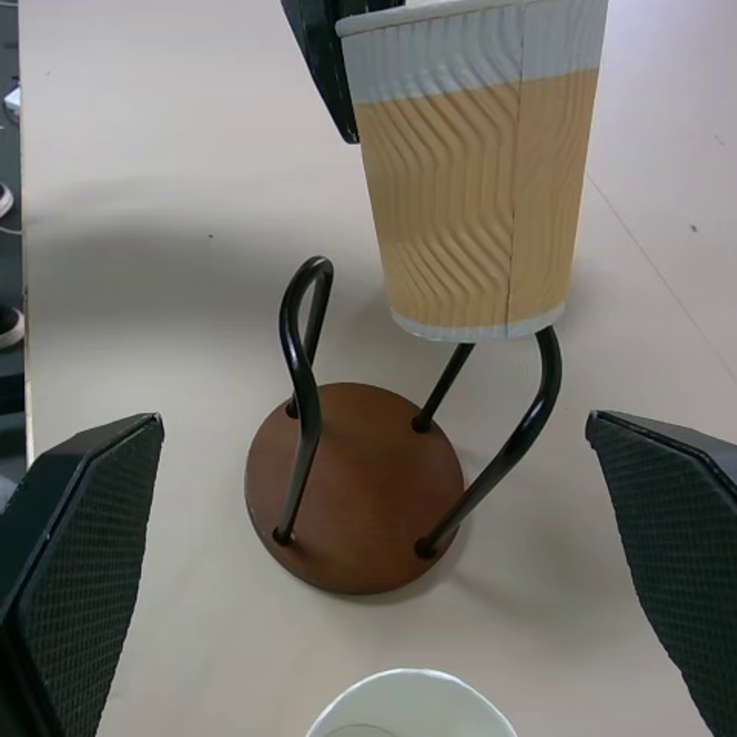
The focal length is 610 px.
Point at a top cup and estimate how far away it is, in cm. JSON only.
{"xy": [475, 91], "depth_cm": 14.2}
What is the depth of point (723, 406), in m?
0.351
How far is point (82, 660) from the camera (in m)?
0.069
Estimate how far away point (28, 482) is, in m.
0.074
